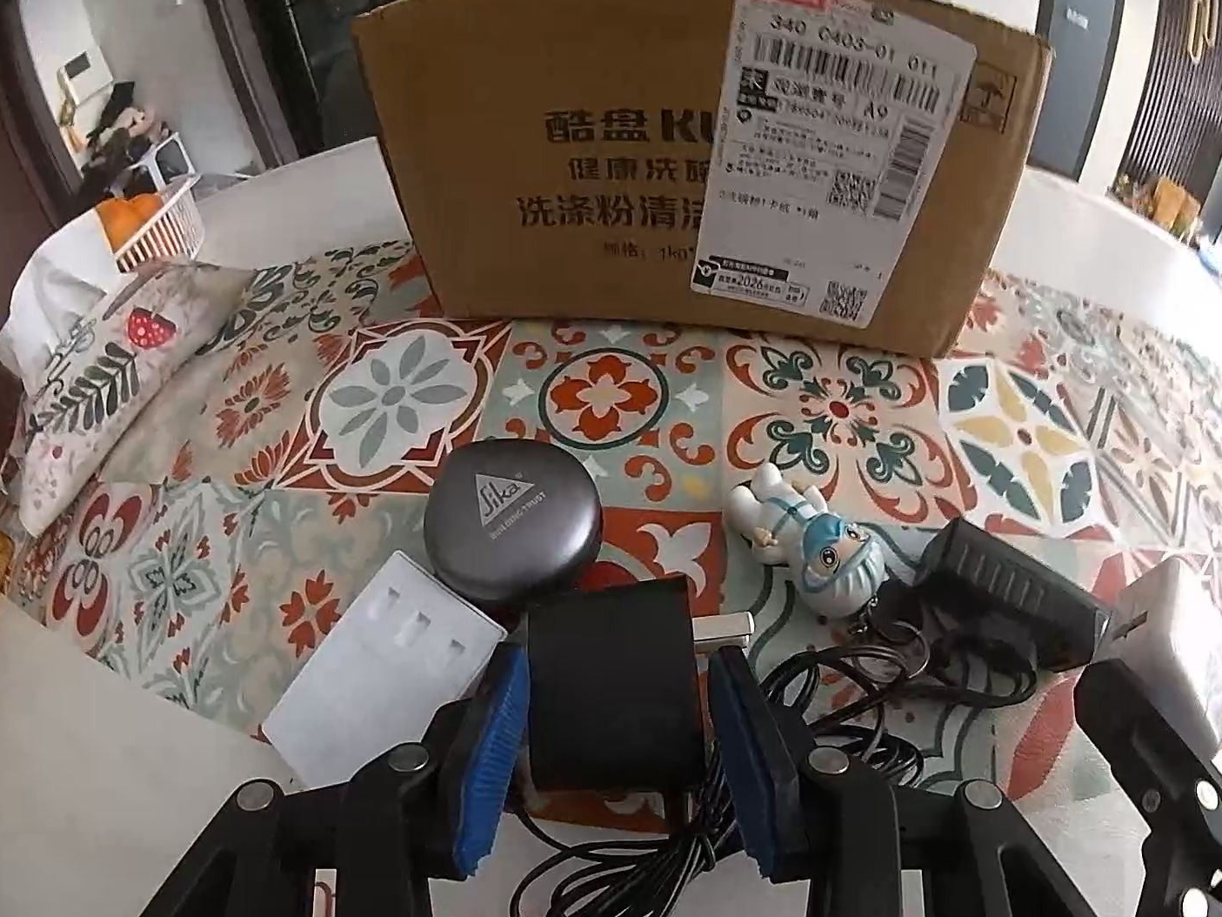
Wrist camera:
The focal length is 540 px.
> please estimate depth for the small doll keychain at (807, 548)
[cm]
around 14.1 centimetres
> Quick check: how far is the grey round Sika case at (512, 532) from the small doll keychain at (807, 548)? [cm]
around 8.1 centimetres
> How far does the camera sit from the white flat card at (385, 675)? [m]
around 0.138 metres
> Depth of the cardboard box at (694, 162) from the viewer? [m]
around 0.147 metres
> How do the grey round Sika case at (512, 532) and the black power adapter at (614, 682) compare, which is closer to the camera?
the black power adapter
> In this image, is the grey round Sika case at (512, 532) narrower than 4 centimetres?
no
